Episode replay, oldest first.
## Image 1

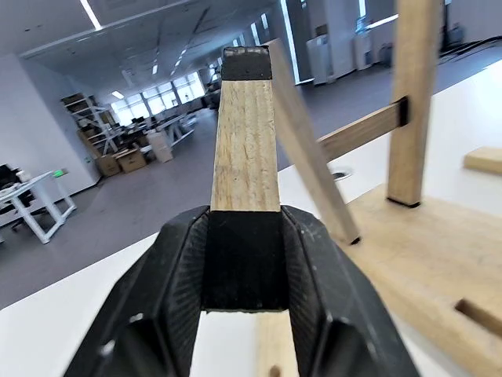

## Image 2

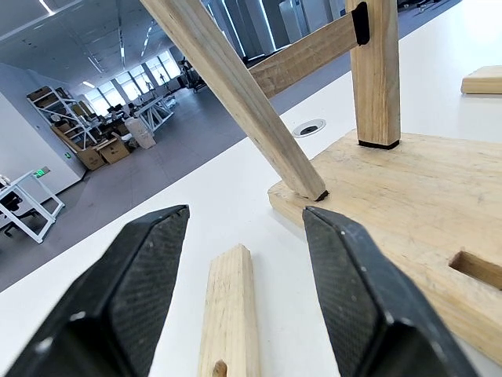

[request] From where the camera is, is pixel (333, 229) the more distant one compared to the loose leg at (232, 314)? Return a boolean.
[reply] False
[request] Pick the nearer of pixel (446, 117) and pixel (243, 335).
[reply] Pixel (243, 335).
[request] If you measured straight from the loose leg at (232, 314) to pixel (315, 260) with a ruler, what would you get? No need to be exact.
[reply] 101mm.
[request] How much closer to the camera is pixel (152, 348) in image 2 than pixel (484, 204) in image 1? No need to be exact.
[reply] 217mm.
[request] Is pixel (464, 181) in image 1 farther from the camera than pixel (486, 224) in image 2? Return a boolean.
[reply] True
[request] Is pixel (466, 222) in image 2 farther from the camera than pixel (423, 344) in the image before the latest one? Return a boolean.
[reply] False
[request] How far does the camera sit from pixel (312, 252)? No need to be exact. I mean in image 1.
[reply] 63mm.
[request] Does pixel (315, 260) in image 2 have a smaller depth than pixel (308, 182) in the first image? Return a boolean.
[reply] True
